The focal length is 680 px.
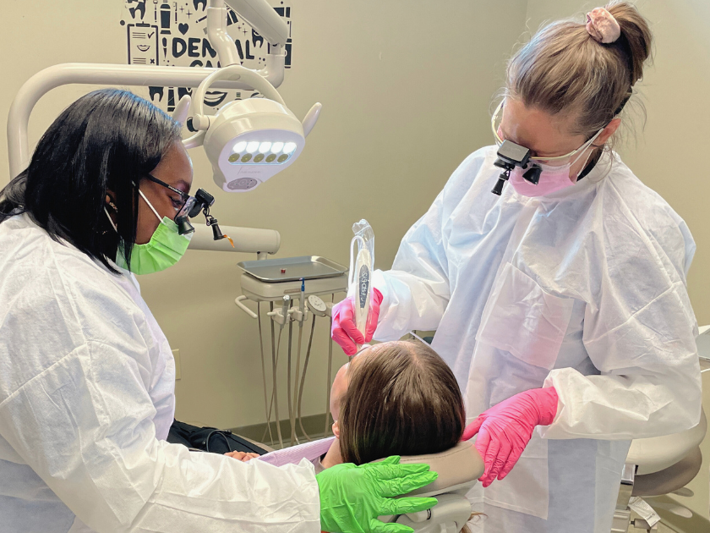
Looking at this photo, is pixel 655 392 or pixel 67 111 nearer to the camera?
pixel 67 111

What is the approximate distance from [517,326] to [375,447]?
0.36 meters

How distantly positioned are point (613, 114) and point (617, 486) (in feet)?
2.33

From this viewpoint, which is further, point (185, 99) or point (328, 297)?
point (328, 297)

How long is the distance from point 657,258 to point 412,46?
178 cm

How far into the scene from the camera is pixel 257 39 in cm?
239

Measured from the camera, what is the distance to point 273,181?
2.53m

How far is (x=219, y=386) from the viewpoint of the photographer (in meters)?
2.71

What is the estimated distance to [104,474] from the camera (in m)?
0.81

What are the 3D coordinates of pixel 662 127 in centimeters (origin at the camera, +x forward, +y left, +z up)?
(231, -104, 47)

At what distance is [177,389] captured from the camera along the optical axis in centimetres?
261

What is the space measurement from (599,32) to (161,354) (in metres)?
0.84

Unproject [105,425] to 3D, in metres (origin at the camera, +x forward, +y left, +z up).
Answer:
(0.80, 0.30, -0.19)

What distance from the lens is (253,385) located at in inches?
109

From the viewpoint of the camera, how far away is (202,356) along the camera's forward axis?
2.64 meters

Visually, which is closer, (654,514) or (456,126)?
(654,514)

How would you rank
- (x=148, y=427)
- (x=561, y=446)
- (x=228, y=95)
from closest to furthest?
(x=148, y=427) → (x=561, y=446) → (x=228, y=95)

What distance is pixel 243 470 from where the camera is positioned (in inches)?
35.9

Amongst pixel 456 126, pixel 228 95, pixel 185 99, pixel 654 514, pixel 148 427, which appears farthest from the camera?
pixel 456 126

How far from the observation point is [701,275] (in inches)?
89.4

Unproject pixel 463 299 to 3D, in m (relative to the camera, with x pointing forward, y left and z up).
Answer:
(1.38, -0.22, -0.07)

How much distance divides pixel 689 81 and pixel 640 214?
1311mm

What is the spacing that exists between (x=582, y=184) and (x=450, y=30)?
1702mm
